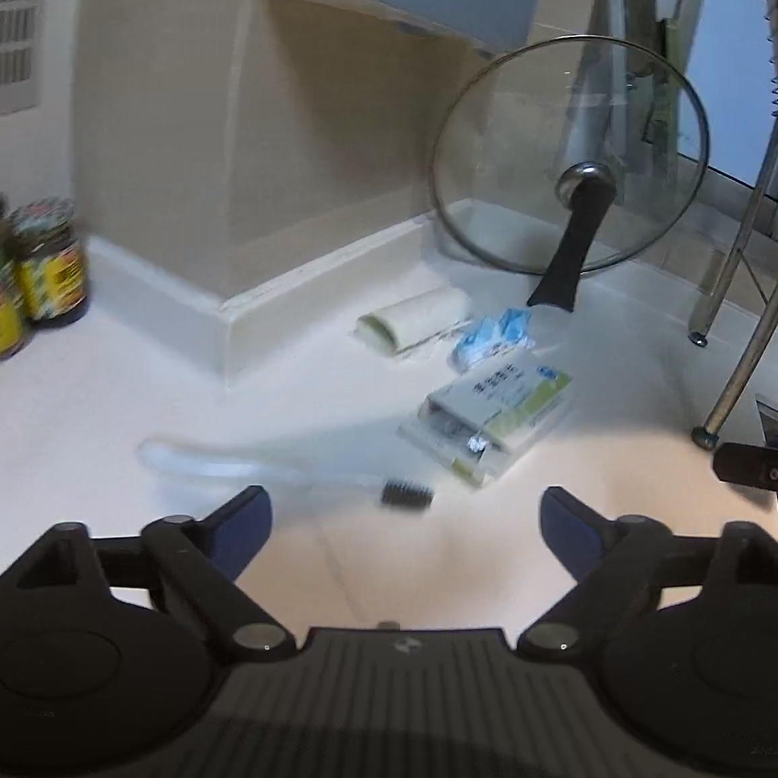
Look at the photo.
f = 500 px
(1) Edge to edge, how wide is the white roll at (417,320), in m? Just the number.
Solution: 0.042
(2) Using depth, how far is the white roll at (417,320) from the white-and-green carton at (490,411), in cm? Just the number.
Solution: 12.1
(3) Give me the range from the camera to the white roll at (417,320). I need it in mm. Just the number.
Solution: 418
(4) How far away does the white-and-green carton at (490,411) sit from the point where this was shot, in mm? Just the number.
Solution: 331
